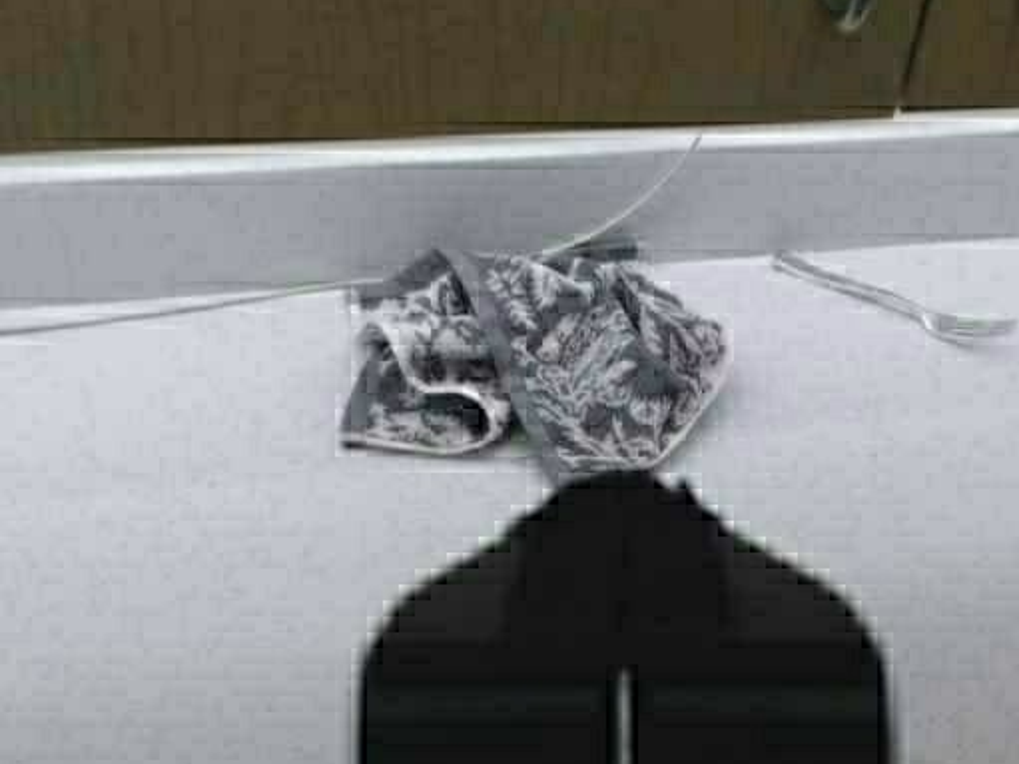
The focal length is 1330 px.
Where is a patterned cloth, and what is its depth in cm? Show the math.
Position in the image: (569, 346)
Edge pixels: (358, 339), (720, 384)
Span in pixels = sqrt((720 - 358)**2 + (384 - 339)**2) = 365 px
Real span ~ 20.7 cm
Depth = focal length * real span / span in pixels = 1330 * 20.7 / 365 = 75.4 cm
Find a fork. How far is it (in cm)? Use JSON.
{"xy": [950, 326], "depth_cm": 85.8}
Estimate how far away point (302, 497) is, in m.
0.706
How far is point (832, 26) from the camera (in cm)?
81.5
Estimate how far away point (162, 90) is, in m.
0.735
